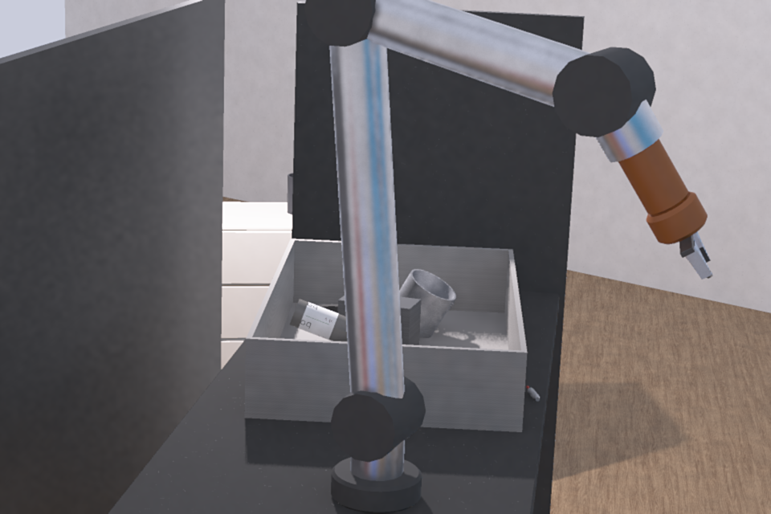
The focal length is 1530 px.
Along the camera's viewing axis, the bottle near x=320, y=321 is 2.37m out.
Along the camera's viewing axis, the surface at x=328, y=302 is 2.78m out.
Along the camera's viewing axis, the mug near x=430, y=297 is 2.55m out.
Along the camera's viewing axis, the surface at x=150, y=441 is 2.60m out.
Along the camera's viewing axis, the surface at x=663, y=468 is 4.04m out.
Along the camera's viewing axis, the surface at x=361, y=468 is 1.92m out.
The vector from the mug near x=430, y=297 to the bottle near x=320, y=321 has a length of 0.26m.
